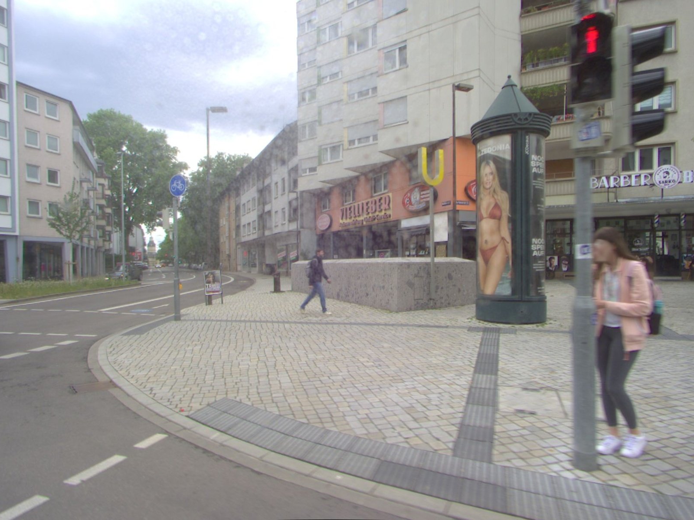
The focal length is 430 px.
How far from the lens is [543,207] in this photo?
31.5ft

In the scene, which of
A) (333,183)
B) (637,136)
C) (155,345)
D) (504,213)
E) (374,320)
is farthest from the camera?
(333,183)

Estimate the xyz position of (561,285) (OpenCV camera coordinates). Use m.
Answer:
(9.51, 1.12, 19.37)

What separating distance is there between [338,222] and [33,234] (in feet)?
84.0

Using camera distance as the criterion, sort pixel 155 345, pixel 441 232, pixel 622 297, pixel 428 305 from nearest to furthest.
pixel 622 297
pixel 155 345
pixel 428 305
pixel 441 232

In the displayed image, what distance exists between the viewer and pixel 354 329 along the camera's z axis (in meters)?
9.25

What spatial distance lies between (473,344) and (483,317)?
242cm

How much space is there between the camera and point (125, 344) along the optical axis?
831cm

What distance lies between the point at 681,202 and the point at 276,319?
1840 cm

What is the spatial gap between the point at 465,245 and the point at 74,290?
21.0 m

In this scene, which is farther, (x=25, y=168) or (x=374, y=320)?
(x=25, y=168)

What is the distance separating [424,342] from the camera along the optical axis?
765 cm

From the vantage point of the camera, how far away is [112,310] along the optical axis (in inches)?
565

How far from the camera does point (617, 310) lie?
3.36m

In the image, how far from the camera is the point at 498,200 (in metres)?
9.58

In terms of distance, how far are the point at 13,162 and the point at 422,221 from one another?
32.4 meters

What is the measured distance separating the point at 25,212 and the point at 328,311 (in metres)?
34.3

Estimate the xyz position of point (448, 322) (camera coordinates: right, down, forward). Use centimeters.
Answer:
(235, 139, 998)

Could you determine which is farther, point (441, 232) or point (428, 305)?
point (441, 232)

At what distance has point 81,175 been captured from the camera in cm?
4280

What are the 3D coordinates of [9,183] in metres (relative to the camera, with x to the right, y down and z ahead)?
(-26.46, -5.72, 32.41)

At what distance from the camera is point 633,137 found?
3057mm

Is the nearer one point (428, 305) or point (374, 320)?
point (374, 320)
